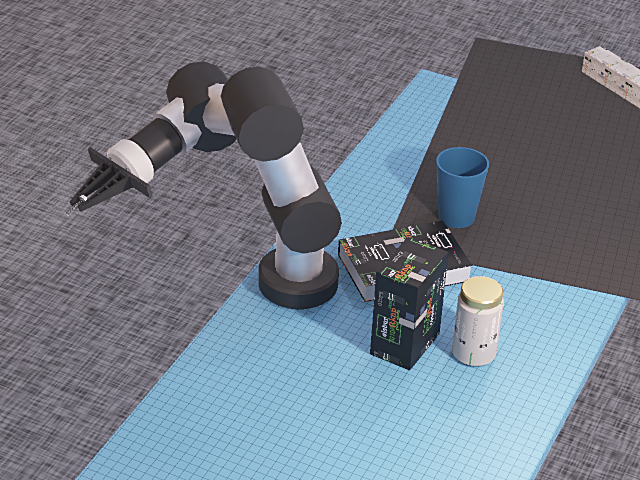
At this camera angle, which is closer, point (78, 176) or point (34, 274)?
point (34, 274)

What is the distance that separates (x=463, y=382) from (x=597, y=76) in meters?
0.86

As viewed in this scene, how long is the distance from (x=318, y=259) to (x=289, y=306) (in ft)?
0.27

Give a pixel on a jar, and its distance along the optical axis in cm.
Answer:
[478,321], 224.4 cm

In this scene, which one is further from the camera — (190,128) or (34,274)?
(34,274)

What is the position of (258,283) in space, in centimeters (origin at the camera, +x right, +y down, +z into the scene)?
(-9.2, 6.5, 241.6)

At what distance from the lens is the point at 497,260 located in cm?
249.3

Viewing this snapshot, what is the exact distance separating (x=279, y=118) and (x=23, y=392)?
1.15 meters

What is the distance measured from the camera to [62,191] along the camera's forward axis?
3.62 meters

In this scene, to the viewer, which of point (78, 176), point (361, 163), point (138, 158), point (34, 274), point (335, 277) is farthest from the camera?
point (78, 176)

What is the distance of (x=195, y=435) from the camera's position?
2.17 m

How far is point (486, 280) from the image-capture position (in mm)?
2263

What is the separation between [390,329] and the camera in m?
2.26

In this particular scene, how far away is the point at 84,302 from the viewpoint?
10.880ft

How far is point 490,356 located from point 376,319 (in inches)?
6.79

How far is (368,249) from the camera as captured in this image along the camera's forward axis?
245.2 cm

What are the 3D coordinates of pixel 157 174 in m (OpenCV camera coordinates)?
(-0.369, -0.149, 3.680)

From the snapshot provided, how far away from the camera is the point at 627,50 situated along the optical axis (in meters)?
4.19
